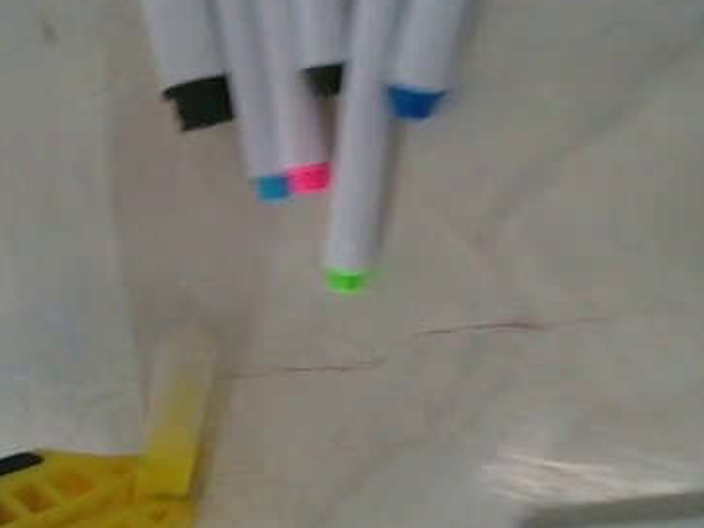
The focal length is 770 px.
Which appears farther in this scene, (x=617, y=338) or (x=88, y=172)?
(x=88, y=172)

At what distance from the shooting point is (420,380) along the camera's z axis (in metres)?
0.158

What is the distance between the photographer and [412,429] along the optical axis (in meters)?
0.163

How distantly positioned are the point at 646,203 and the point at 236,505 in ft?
0.456

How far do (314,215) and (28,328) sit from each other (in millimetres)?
143

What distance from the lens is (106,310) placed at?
0.224m

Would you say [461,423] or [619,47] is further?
[461,423]

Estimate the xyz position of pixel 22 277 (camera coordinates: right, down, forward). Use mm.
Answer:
(-111, 5, 250)

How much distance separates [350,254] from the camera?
0.152 meters

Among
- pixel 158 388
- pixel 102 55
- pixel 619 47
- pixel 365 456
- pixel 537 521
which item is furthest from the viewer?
pixel 158 388

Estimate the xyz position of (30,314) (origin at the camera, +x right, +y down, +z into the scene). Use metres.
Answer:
(-0.109, 0.017, 0.253)

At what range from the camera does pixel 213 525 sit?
0.218 meters

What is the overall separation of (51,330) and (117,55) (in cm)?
10.2

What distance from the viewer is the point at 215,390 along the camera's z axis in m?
0.201

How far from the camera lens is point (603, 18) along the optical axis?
4.70 inches

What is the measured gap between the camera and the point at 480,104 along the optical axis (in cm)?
13.5

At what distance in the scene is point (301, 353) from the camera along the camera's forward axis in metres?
0.177

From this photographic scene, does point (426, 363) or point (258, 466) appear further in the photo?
point (258, 466)

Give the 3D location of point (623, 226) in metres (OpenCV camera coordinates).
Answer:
(0.043, -0.006, 0.125)

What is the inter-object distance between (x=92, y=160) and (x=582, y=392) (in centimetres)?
14.3

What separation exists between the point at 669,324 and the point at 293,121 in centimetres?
7.7

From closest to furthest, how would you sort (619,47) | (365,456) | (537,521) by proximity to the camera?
(619,47) < (537,521) < (365,456)

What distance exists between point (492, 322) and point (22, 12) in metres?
0.159
